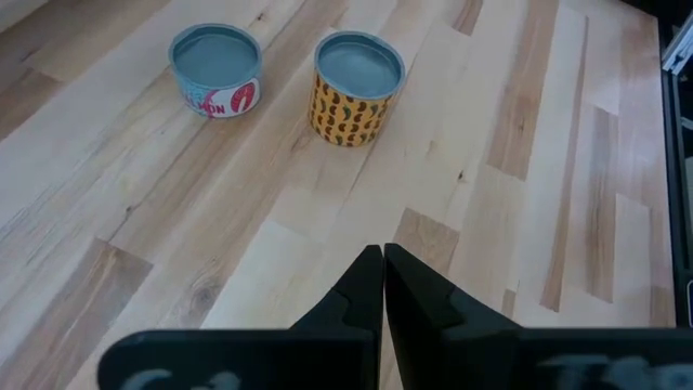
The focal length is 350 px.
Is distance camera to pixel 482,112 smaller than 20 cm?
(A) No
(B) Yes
(A) No
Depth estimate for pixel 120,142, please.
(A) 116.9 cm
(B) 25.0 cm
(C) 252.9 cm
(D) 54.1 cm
(B) 25.0 cm
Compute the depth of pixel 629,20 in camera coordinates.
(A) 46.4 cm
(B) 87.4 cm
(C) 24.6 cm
(A) 46.4 cm
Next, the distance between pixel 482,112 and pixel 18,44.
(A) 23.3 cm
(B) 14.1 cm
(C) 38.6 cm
(C) 38.6 cm
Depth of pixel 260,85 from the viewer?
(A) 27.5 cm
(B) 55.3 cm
(A) 27.5 cm
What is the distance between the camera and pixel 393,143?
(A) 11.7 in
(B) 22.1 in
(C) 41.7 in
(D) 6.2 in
(A) 11.7 in
